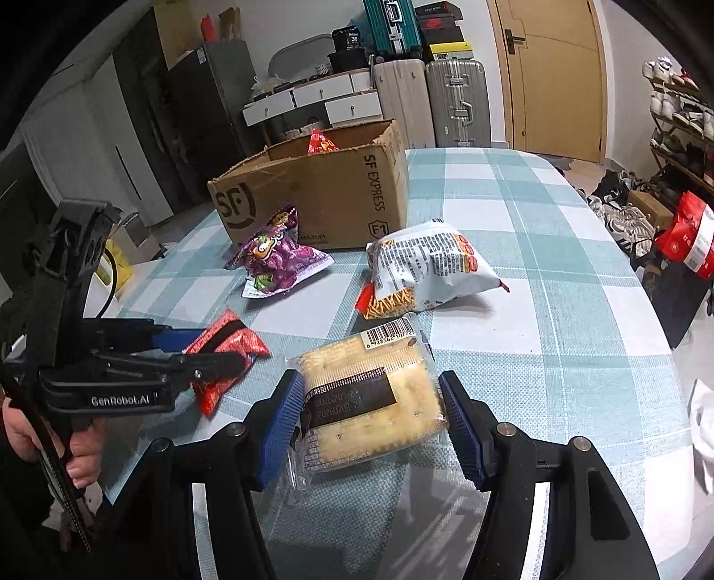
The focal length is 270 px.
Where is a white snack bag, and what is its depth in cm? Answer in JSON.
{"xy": [427, 264], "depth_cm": 17.5}
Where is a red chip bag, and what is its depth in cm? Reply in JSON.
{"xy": [226, 335], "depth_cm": 19.4}
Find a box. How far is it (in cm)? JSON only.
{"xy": [348, 194], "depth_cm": 23.4}
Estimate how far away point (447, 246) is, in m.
0.174
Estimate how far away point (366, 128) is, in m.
0.316
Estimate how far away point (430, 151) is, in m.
0.505
